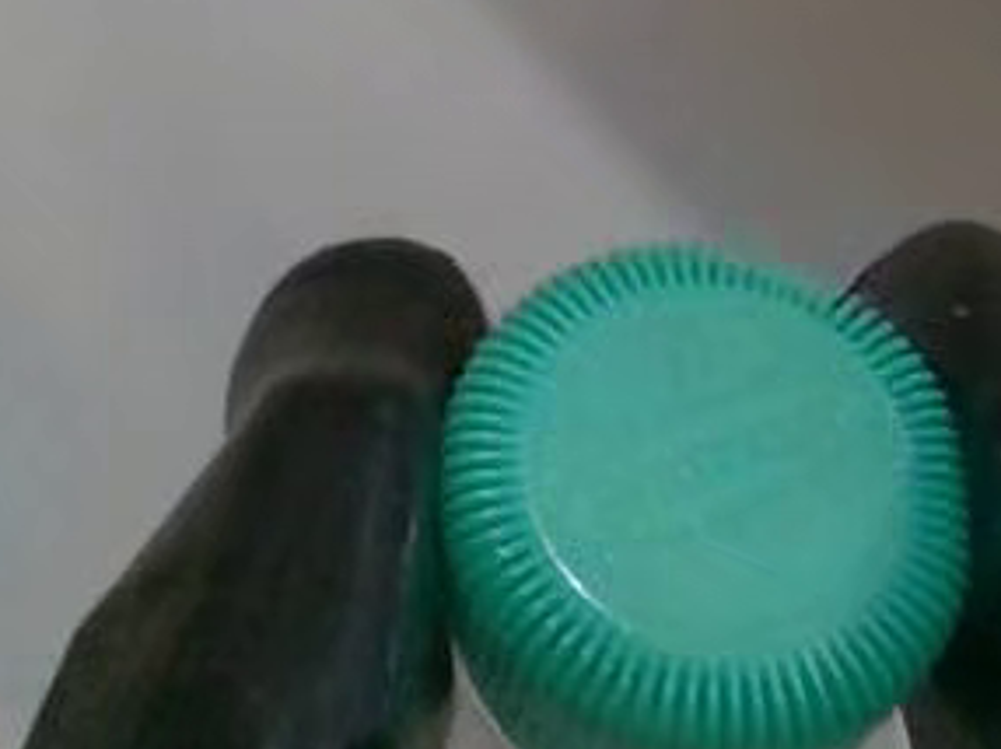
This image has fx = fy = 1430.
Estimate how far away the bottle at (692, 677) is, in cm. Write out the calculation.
True span ≈ 2.3 cm
Edges: (468, 671), (916, 684)
Apparent span = sqrt((916 - 468)^2 + (684 - 671)^2) = 448 px
Distance = focal length * true span / apparent span = 1430 * 2.3 / 448 = 7.3 cm
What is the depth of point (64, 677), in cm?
6.4
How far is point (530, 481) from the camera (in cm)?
7.4
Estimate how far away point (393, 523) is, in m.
0.07
